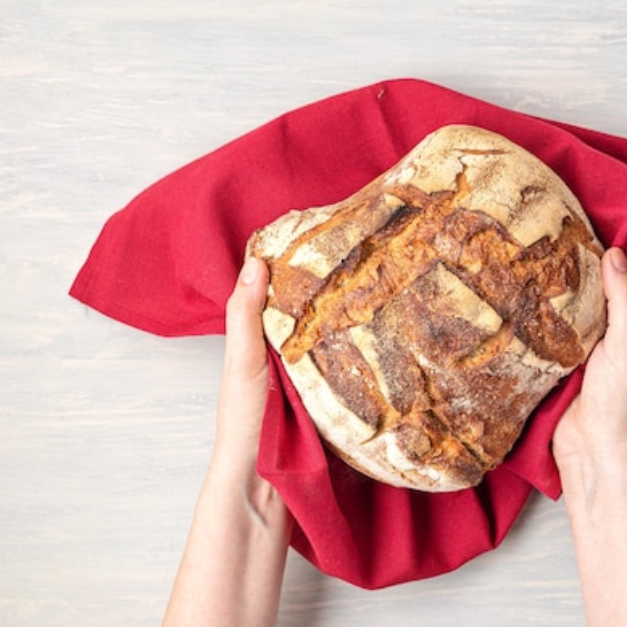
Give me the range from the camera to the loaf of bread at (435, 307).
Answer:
32.5in
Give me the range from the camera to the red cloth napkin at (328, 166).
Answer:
37.0in
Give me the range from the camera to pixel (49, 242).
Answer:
38.7in
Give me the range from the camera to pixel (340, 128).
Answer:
37.0in
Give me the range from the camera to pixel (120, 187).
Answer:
38.7in
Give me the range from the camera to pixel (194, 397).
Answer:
38.6in
